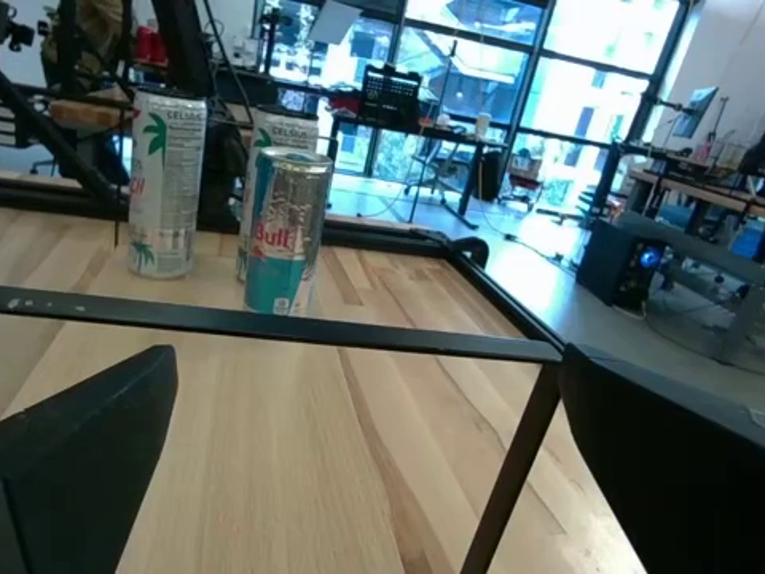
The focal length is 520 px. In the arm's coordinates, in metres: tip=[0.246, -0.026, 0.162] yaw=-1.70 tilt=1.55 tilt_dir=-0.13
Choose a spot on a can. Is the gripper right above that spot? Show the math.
Can: pixel (169, 117)
Where the gripper would land: below the image
Offset right in the image ≈ -0.142 m
Offset up in the image ≈ 0.332 m
Image right, in the arm's axes = (cos(yaw), sin(yaw)) = (cos(-1.70), sin(-1.70)) = (-0.129, -0.992)
Image up, in the arm's axes = (-sin(yaw), cos(yaw)) = (0.992, -0.129)
Move = offset right × image right + offset up × image up = -0.142 × (-0.129, -0.992) + 0.332 × (0.992, -0.129) = (0.348, 0.098) m
Target = tip + move = (0.246, -0.026) + (0.348, 0.098) = (0.594, 0.072) m
Distance to move = √(0.348² + 0.098²) = 0.362 m
Lined up (within 0.02 m)? 0.362 ≥ 0.02, so no
